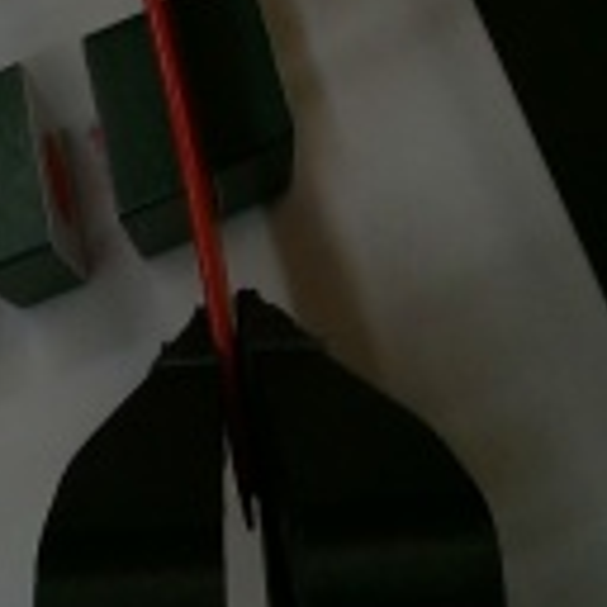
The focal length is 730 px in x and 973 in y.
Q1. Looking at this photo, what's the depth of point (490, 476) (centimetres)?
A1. 17.6 centimetres

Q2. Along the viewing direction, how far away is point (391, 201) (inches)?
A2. 7.2 inches

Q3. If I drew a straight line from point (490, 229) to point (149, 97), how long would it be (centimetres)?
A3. 8.5 centimetres

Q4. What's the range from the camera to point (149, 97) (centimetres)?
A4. 15.0 centimetres

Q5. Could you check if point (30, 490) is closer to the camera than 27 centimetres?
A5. Yes

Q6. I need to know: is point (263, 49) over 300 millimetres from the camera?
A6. No

